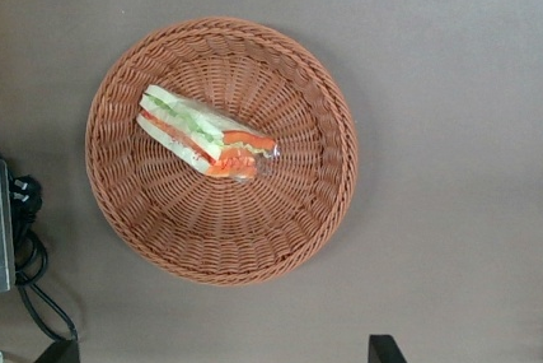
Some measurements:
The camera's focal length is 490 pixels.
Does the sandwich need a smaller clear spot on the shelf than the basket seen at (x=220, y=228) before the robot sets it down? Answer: Yes
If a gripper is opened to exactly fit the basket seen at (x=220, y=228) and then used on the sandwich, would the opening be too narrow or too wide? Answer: Too wide
